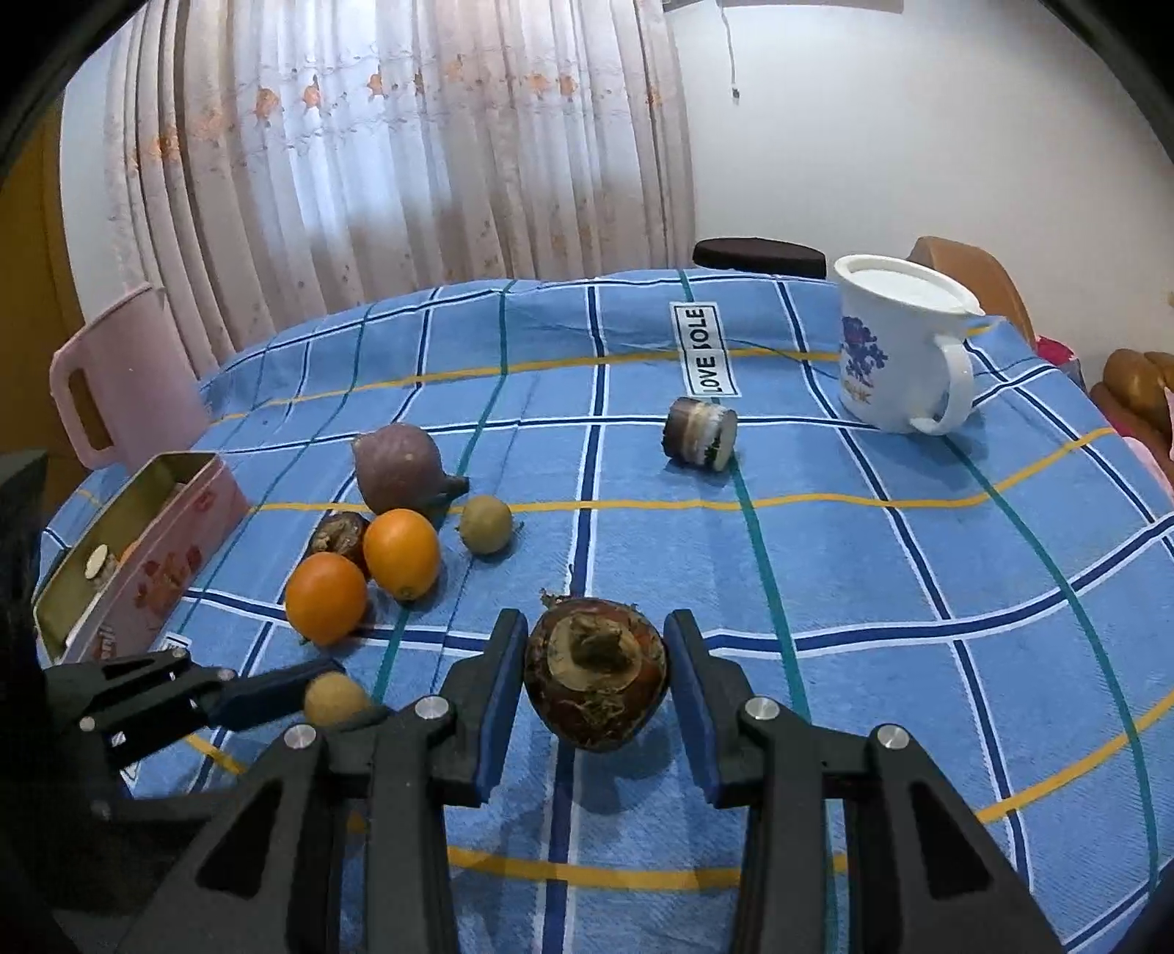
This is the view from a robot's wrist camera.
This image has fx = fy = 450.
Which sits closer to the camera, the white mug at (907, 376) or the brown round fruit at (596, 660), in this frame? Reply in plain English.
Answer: Looks like the brown round fruit.
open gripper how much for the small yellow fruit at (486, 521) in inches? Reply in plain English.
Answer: Just about 0.9 inches.
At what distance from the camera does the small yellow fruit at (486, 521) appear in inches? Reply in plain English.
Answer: I'd estimate 7.5 inches.
